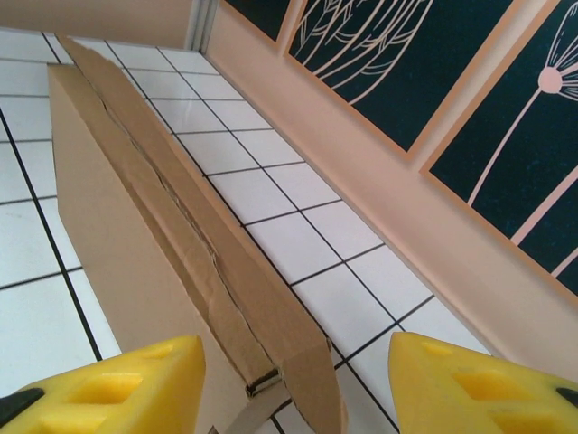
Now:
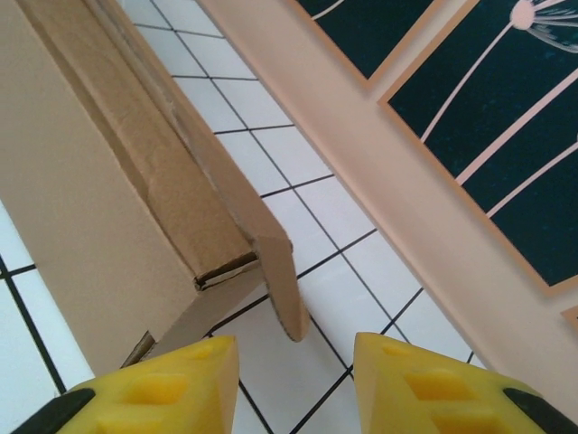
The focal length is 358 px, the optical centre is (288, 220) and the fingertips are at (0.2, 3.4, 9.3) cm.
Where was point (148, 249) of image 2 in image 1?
[210, 359]
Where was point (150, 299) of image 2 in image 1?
[213, 401]
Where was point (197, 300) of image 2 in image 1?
[248, 405]
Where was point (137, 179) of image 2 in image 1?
[200, 301]
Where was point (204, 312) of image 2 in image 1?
[255, 412]
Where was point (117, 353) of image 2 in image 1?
out of view
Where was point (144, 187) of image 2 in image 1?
[205, 307]
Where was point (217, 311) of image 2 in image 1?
[265, 410]
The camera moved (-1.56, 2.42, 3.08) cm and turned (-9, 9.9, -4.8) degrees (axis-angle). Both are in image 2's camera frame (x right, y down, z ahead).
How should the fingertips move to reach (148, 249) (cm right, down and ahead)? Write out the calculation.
In image 1: (210, 359)
Lens distortion: small
Without the rotation = (210, 359) rotated by (9, -9.9, 4.8) degrees = (138, 294)
Shift in y = 294 - 249 = 45 px
Pixels from centre = 294 - 220 = 74 px
Depth = (focal length * move down - pixels from centre * move ahead) / shift = (358 * 2.42 - 74 * 3.08) / 45 = (866.36 - 227.92) / 45 = 638.44 / 45 = 14.2 cm
Right of the camera = (x - centre x) * depth / focal length = (148 - 288) * 14.2 / 358 = -5.6 cm
Down from the camera = (y - centre y) * depth / focal length = (249 - 220) * 14.2 / 358 = 1.2 cm
From the fingertips = (right, down, depth) - fingertips = (-5.6, 1.2, 14.2) - (0.2, 3.4, 9.3) = (-5.8, -2.2, 4.9) cm
Would the fingertips close on that exact spot? no
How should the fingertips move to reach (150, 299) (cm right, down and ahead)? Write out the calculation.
In image 1: (213, 401)
Lens distortion: small
Without the rotation = (213, 401) rotated by (9, -9.9, 4.8) degrees = (140, 333)
Shift in y = 333 - 299 = 34 px
Pixels from centre = 333 - 220 = 113 px
Depth = (focal length * move down - pixels from centre * move ahead) / shift = (358 * 2.42 - 113 * 3.08) / 34 = (866.36 - 348.04) / 34 = 518.32 / 34 = 15.2 cm
Right of the camera = (x - centre x) * depth / focal length = (150 - 288) * 15.2 / 358 = -5.9 cm
Down from the camera = (y - centre y) * depth / focal length = (299 - 220) * 15.2 / 358 = 3.4 cm
From the fingertips = (right, down, depth) - fingertips = (-5.9, 3.4, 15.2) - (0.2, 3.4, 9.3) = (-6.1, 0.0, 5.9) cm
Would the fingertips close on that exact spot? no
